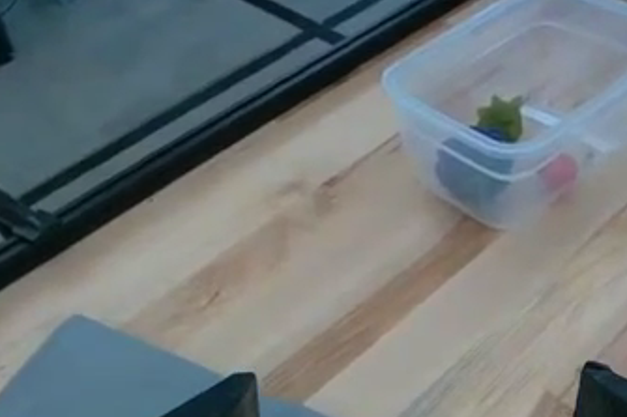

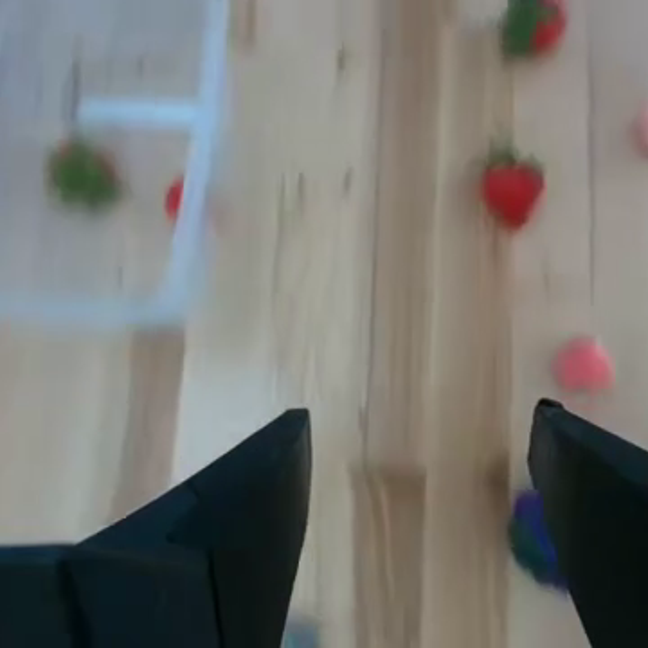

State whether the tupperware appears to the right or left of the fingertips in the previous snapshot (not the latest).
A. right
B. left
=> A.
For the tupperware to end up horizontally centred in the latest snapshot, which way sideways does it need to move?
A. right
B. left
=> A.
